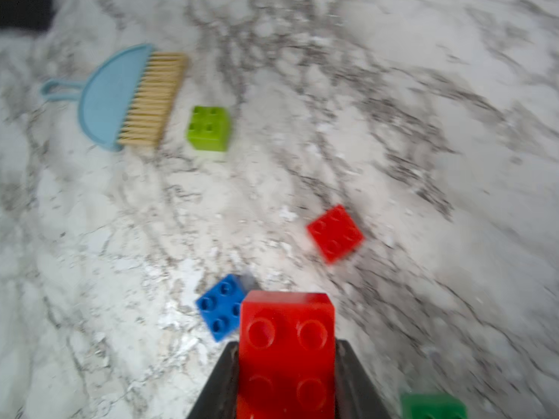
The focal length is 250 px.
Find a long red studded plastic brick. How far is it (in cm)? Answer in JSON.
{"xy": [284, 401], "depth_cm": 8.1}
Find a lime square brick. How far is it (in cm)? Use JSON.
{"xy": [209, 126], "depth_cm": 22.1}
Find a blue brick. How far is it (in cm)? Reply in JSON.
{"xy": [219, 303], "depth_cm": 17.6}
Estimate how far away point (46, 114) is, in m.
0.274
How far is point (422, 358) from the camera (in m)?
0.171
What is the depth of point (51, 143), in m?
0.261
